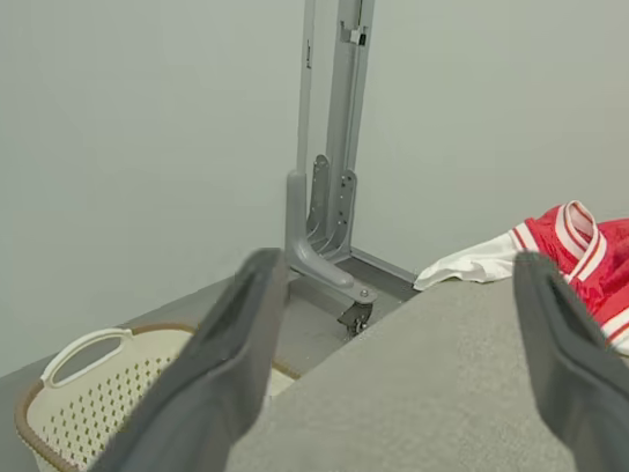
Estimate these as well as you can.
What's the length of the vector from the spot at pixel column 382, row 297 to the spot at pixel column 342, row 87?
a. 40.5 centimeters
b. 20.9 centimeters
a. 40.5 centimeters

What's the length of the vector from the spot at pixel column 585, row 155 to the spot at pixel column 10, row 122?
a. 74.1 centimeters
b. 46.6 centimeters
a. 74.1 centimeters

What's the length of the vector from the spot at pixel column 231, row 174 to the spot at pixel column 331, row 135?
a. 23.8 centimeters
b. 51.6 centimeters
a. 23.8 centimeters

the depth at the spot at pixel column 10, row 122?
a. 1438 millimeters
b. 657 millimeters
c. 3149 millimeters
b. 657 millimeters

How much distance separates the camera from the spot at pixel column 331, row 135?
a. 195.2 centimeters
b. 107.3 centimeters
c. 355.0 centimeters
b. 107.3 centimeters

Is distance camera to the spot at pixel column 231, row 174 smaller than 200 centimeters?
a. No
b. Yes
b. Yes

